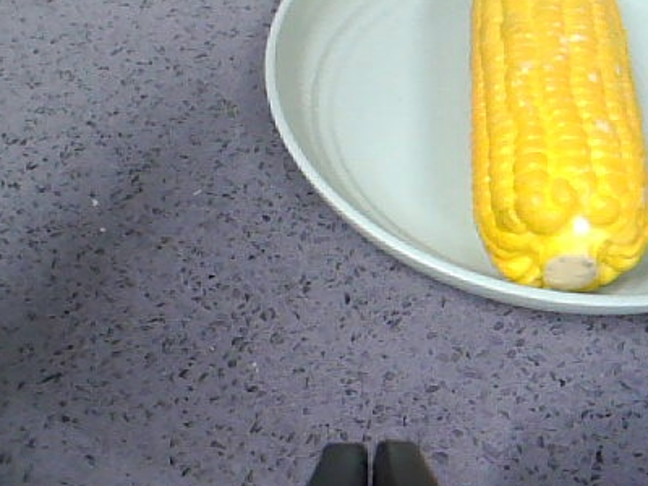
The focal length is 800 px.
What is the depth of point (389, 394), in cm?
22.0
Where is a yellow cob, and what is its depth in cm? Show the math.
Pixel: (561, 177)
Edges: (474, 115), (639, 112)
Apparent size = sqrt((639 - 474)**2 + (115 - 112)**2) = 165 px
Physical size ~ 4.6 cm
Depth = focal length * physical size / apparent size = 800 * 4.6 / 165 = 22.3 cm
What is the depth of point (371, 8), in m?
0.31
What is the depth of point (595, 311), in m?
0.21
